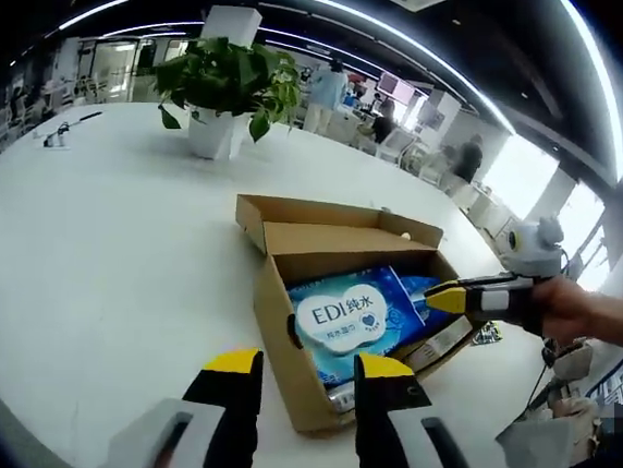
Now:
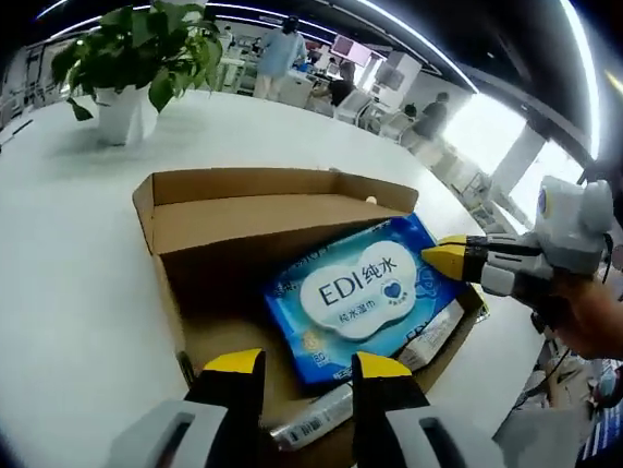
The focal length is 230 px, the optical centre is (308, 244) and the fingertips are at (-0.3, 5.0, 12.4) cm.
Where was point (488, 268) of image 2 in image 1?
[486, 294]
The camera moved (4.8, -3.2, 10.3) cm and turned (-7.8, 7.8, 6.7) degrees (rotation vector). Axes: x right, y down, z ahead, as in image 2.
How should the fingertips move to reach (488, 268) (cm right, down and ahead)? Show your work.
Match in image 1: (486, 294)
Lens distortion: too large to triangulate
Depth by eye: about 14.1 cm
Right of the camera: about 14.3 cm
Down from the camera: about 1.9 cm
Offset = (right, down, depth) - fingertips = (14.3, 1.9, 14.1) - (-0.3, 5.0, 12.4) = (14.6, -3.1, 1.7) cm
Is that point where the fingertips would close? no
